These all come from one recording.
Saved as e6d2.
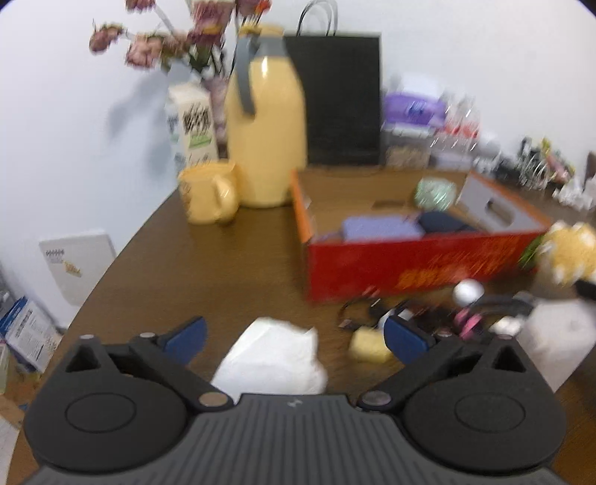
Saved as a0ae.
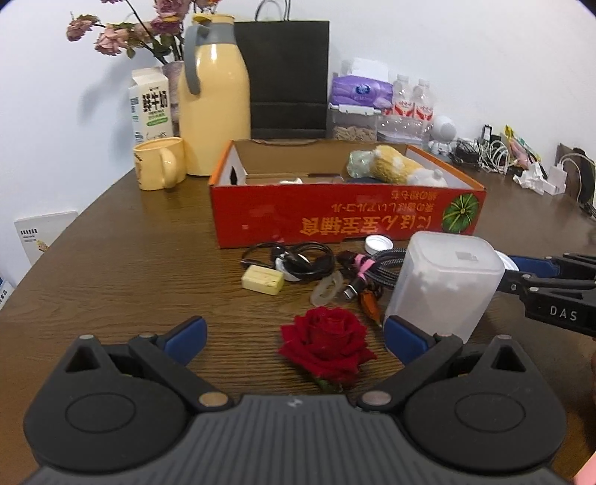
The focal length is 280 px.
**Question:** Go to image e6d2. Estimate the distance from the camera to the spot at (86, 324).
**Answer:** Around 23.8cm.

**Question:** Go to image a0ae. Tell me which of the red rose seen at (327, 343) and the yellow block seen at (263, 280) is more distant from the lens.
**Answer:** The yellow block, I'd say.

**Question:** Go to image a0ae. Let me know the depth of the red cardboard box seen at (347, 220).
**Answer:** Approximately 28.3cm.

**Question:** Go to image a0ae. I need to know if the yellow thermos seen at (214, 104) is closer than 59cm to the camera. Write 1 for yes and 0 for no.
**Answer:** 1

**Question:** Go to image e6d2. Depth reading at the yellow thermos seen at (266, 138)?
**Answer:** I'd estimate 41.0cm.

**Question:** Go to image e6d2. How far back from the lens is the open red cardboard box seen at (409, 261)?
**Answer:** 23.9cm.

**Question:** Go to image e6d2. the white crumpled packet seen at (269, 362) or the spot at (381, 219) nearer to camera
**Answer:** It's the white crumpled packet seen at (269, 362).

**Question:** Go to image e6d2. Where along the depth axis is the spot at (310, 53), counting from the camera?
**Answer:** Roughly 45.9cm from the viewpoint.

